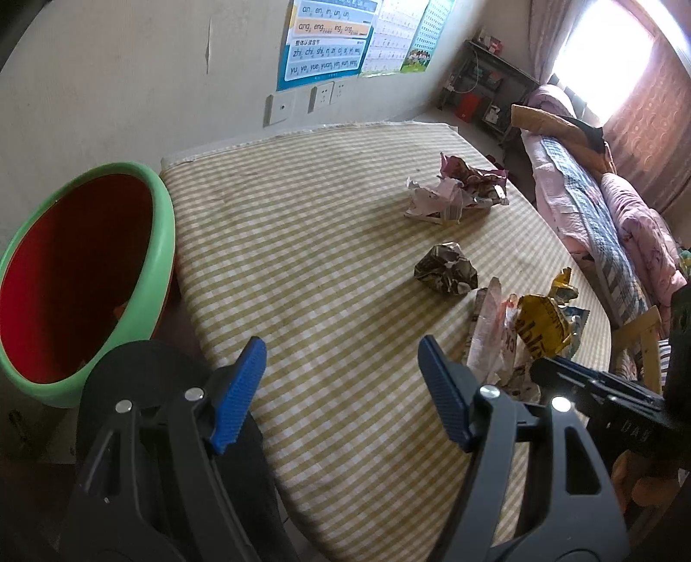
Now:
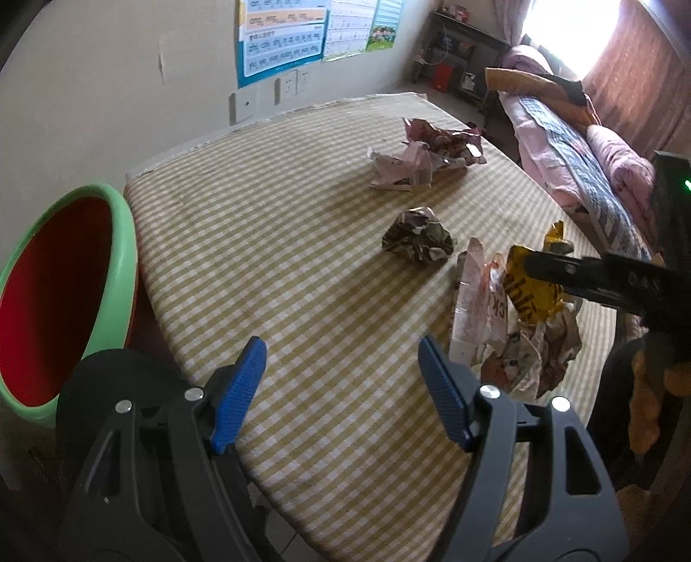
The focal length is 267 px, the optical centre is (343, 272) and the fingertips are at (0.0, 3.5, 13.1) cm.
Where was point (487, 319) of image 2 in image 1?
[499, 352]
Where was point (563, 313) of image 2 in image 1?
[566, 350]
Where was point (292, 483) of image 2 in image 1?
[312, 484]
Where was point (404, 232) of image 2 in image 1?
[436, 265]
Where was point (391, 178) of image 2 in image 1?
[426, 210]
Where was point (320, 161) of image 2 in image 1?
[360, 182]
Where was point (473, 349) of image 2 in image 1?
[483, 376]
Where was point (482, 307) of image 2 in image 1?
[495, 340]
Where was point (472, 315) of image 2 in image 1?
[485, 346]
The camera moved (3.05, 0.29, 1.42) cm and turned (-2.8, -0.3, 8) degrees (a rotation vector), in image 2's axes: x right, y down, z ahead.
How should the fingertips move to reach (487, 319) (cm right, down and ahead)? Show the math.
Same point in image 1: (499, 352)
Lens distortion: too large to triangulate
Estimated depth ~ 16.3 cm
Right of the camera ~ 9.9 cm
Down from the camera ~ 3.3 cm
Offset = (right, down, depth) - fingertips = (9.9, 3.3, 16.3) - (0.0, 3.5, 13.1) = (9.9, -0.2, 3.2) cm
If I closed now, would that point be between the fingertips? no
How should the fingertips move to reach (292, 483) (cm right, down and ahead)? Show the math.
Same point in image 1: (312, 484)
Lens distortion: too large to triangulate
Estimated depth ~ 12.2 cm
Right of the camera ~ -3.1 cm
Down from the camera ~ 12.8 cm
Offset = (right, down, depth) - fingertips = (-3.1, 12.8, 12.2) - (0.0, 3.5, 13.1) = (-3.1, 9.3, -0.9) cm
If I closed now, would that point be between the fingertips? no
